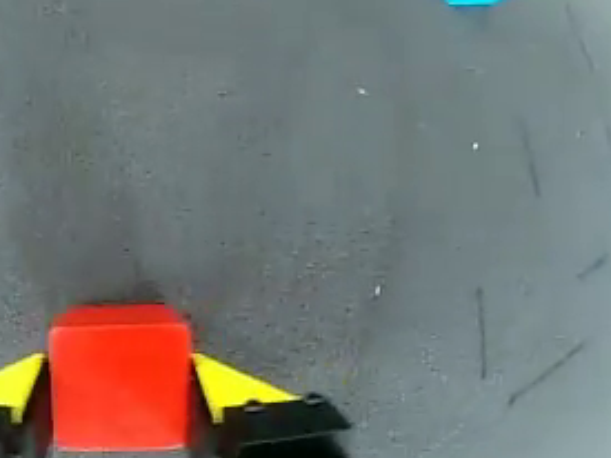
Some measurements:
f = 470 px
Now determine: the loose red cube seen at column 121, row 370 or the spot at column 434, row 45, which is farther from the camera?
spot at column 434, row 45
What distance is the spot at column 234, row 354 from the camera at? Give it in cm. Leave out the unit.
13.2
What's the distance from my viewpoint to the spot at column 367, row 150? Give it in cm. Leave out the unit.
15.1
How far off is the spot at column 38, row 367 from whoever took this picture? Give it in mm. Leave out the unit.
85
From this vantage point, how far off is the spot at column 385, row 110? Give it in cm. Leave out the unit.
15.5
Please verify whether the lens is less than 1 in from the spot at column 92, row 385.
nope
